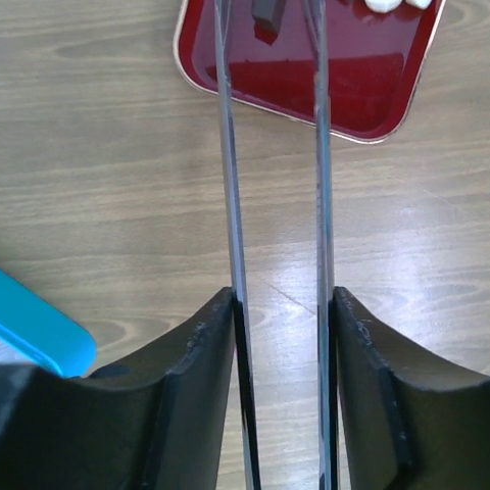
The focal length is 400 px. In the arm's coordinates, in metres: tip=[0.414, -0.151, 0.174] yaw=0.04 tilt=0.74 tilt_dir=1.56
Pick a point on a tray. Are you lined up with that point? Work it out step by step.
Tray: pixel (366, 81)
Going straight down, the gripper lands at: (276, 241)
Offset right in the picture ≈ 0.068 m
Offset up in the picture ≈ 0.116 m
Picture right, in the arm's axes = (cos(yaw), sin(yaw)) = (cos(0.04), sin(0.04)) = (0.999, 0.040)
Picture up, in the arm's axes = (-sin(yaw), cos(yaw)) = (-0.040, 0.999)
Move = offset right × picture right + offset up × picture up = 0.068 × (0.999, 0.040) + 0.116 × (-0.040, 0.999) = (0.063, 0.119) m
New position = tip + move = (0.414, -0.151) + (0.063, 0.119) = (0.477, -0.032) m
Length of the move = √(0.063² + 0.119²) = 0.135 m
Lined up (within 0.02 m)? 0.135 ≥ 0.02, so no
